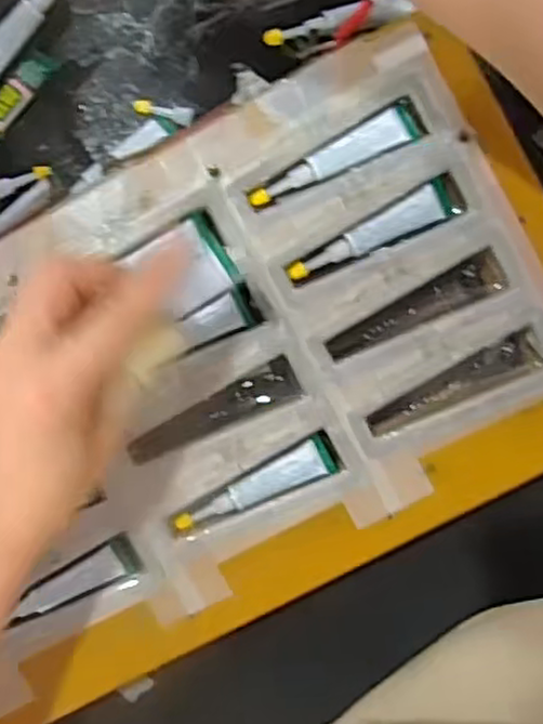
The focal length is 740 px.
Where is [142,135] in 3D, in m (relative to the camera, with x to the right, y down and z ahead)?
(-0.069, -0.120, 0.390)

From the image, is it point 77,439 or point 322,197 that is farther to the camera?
point 322,197

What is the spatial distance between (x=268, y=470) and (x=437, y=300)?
0.391 ft

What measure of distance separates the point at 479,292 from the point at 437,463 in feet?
0.284

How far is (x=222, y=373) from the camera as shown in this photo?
1.210 feet

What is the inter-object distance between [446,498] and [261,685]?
0.156m

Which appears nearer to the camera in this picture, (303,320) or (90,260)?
(90,260)

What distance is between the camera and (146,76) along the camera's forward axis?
39.8 centimetres

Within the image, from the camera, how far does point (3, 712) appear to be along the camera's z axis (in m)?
0.366

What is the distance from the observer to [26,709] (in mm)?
368

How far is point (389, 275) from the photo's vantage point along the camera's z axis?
37.4cm

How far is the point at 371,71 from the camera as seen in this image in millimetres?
368

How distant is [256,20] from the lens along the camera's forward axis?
401 mm

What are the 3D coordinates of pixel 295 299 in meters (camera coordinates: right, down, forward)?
(0.011, -0.031, 0.371)

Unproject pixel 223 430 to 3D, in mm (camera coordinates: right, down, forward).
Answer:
(-25, 34, 370)

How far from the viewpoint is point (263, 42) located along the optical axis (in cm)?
39.3

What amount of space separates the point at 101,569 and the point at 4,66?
273 millimetres

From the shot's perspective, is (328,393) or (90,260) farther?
(328,393)

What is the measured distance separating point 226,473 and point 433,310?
13.1 centimetres

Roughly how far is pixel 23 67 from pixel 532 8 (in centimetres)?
25.4

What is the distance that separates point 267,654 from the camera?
42.5 centimetres
